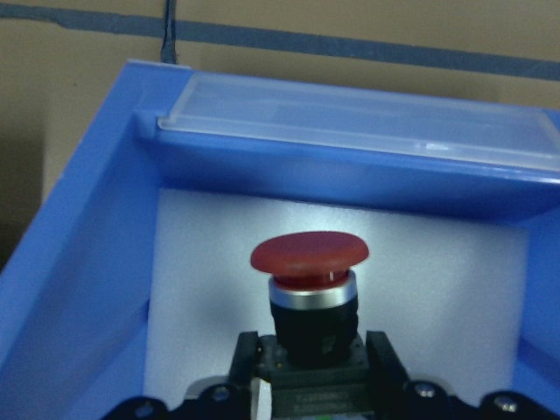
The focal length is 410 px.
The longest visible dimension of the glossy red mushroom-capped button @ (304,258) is 4 centimeters.
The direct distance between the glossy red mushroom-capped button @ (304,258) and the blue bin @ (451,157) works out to 7 centimeters.
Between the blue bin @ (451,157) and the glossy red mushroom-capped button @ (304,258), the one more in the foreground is the glossy red mushroom-capped button.
